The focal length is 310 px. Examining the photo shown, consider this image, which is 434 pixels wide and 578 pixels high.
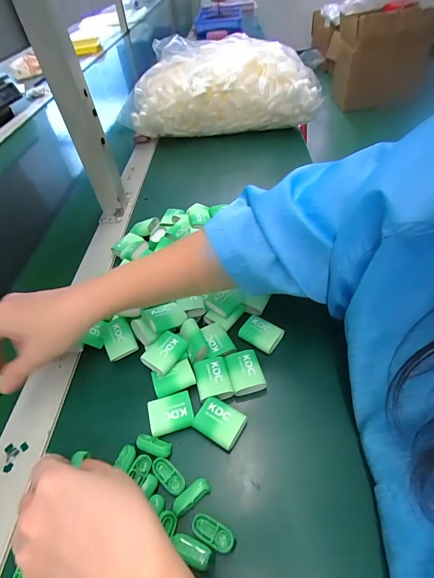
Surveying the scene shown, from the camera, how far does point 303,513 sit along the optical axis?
283 millimetres

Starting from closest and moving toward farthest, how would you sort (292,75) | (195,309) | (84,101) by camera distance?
(195,309) < (84,101) < (292,75)

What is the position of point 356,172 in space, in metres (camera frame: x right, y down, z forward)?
(0.114, -0.096, 0.258)

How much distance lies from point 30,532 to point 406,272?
293 mm

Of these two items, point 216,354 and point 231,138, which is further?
point 231,138

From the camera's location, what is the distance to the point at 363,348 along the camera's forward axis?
26.6 cm

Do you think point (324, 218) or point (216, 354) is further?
point (216, 354)

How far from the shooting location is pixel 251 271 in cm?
30.2

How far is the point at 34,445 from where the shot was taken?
11.99 inches

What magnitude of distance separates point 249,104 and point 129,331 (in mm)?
597

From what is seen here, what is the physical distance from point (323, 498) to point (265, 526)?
0.192 feet

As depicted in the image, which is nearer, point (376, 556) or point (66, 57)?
point (376, 556)

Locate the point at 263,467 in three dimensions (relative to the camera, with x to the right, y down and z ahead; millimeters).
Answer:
(46, 175, 307)

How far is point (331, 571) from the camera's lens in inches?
9.98

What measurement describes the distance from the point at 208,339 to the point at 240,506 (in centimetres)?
16.1

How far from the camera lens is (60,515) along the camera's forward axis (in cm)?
19.1

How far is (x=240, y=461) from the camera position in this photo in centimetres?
30.9

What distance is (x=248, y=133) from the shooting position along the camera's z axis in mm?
740

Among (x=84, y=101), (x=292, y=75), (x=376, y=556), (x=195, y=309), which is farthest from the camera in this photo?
(x=292, y=75)

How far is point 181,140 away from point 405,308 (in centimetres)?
67.5

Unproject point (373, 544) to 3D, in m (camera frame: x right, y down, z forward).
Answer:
(0.128, 0.210, 0.257)

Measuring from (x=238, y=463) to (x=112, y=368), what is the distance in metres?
0.168

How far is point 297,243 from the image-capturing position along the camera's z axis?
0.281m
